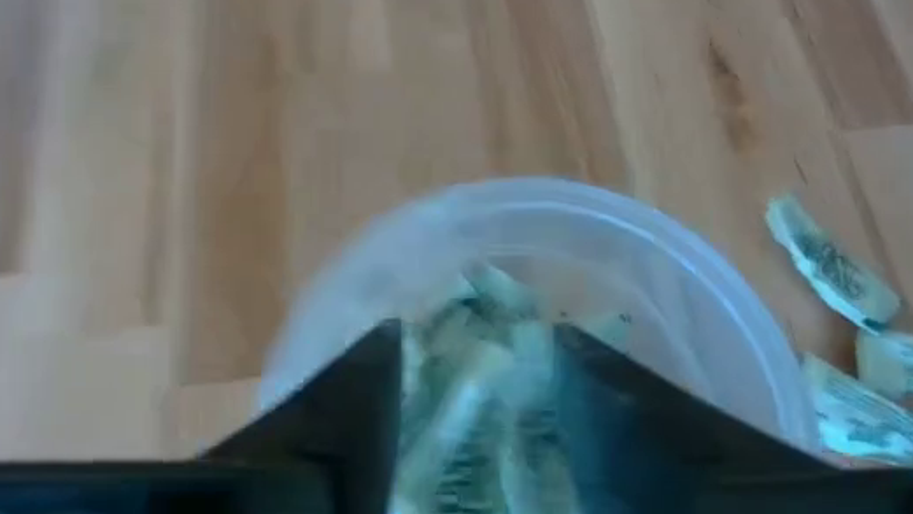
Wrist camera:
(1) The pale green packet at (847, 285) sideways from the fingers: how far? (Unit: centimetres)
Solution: right 14.0cm
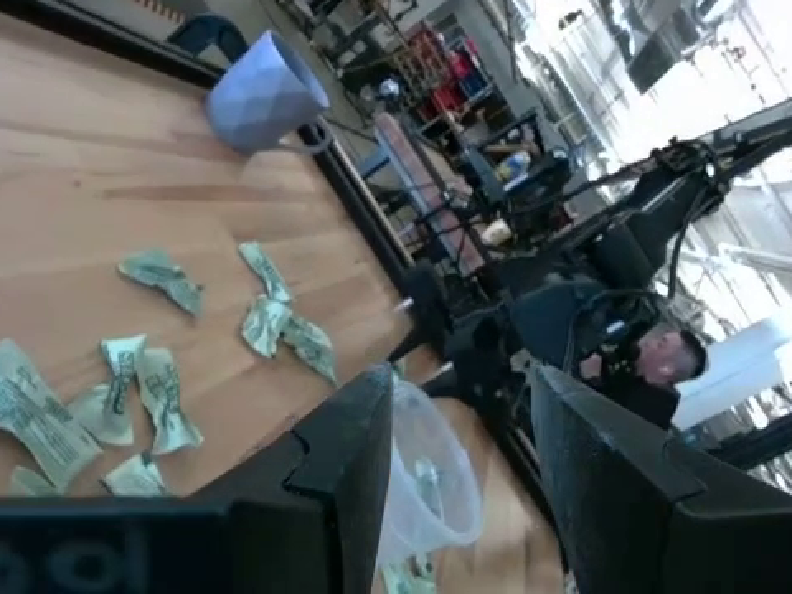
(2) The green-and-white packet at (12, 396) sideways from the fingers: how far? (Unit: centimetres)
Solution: left 17.3cm
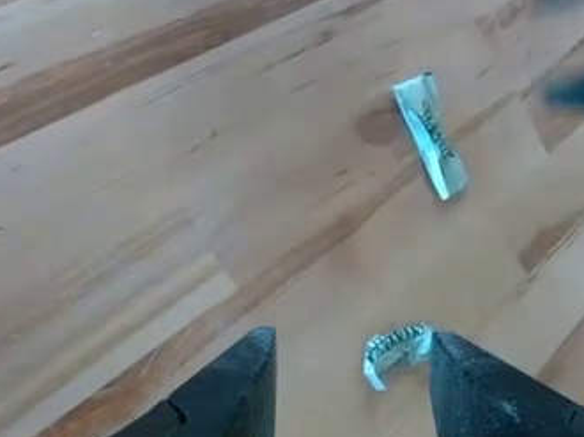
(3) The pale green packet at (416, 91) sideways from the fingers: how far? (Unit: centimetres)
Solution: right 4.3cm
